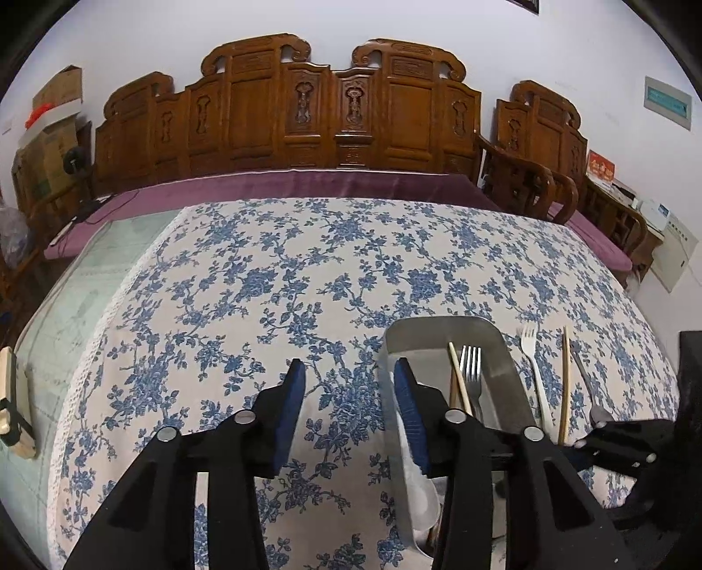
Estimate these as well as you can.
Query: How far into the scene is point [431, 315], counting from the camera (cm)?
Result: 32.6 cm.
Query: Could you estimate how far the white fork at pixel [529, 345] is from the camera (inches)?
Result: Estimated at 11.4 in.
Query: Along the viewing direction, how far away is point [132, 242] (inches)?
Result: Depth: 16.7 in.
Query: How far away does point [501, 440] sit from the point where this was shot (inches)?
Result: Around 2.6 in.
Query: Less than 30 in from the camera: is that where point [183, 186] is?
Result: no
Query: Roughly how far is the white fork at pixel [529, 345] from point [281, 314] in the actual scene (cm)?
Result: I get 31.7 cm.
